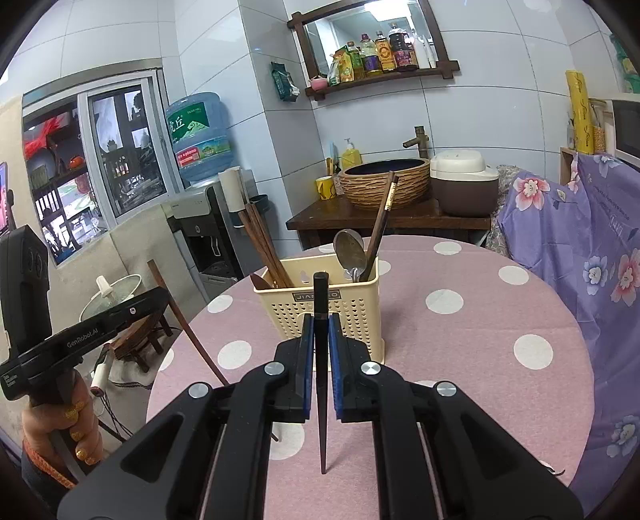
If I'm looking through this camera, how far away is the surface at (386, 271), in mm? 527 millimeters
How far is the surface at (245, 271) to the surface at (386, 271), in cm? 72.0 centimeters
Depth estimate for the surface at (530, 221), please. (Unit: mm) 527 millimeters
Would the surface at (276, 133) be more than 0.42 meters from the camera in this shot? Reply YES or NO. YES
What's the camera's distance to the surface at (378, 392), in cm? 6.4 centimeters
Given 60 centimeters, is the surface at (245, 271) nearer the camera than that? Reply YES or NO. NO
